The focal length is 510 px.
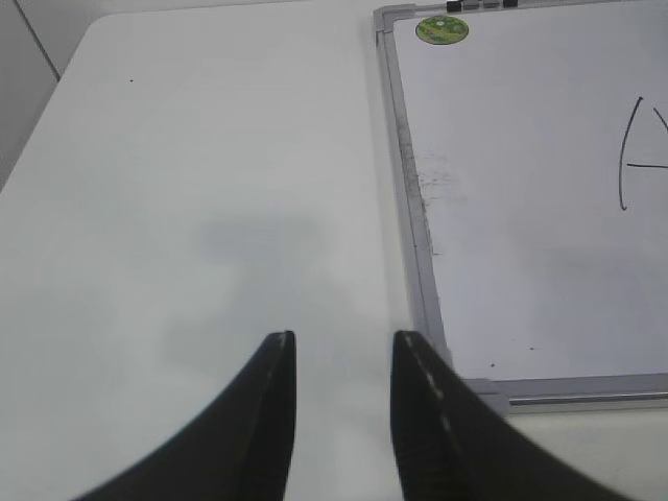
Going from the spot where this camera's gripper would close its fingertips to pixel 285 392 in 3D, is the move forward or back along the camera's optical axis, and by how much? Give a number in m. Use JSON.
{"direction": "back", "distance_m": 0.021}

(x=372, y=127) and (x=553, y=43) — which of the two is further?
(x=553, y=43)

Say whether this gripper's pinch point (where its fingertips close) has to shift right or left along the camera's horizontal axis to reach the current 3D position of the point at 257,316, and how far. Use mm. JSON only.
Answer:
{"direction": "left", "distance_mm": 56}

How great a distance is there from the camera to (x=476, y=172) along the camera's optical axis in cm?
41.7

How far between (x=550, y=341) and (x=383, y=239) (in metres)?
0.133

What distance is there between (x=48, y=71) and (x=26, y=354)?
44.3cm

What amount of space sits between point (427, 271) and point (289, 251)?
103 mm

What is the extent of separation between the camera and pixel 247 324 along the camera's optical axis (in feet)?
1.149

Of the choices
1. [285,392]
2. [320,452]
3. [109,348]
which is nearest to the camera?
[285,392]

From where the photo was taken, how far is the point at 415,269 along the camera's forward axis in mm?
366

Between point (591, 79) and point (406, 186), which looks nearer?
point (406, 186)

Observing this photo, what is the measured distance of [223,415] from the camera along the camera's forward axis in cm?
8.2

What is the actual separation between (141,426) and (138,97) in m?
0.335

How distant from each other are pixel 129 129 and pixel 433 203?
0.962 feet

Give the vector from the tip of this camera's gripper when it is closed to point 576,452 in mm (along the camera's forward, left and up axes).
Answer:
(168, -132, -86)

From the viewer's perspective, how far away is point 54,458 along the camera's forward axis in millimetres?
303

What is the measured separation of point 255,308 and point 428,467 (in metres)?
0.284

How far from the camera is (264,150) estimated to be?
1.502ft

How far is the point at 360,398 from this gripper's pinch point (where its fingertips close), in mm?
205

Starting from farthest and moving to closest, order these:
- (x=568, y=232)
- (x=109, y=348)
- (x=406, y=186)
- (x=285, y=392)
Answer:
(x=406, y=186), (x=568, y=232), (x=109, y=348), (x=285, y=392)

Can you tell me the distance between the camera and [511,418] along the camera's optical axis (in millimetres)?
301

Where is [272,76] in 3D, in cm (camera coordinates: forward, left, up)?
(52.5, 6.2, 16.0)

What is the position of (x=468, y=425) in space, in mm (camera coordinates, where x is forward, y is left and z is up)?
(79, -20, -29)

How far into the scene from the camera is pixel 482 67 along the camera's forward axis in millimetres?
501

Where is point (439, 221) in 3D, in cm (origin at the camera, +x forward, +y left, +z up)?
(38.8, -8.0, 0.9)

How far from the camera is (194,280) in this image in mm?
376

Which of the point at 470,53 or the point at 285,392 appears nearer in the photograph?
the point at 285,392
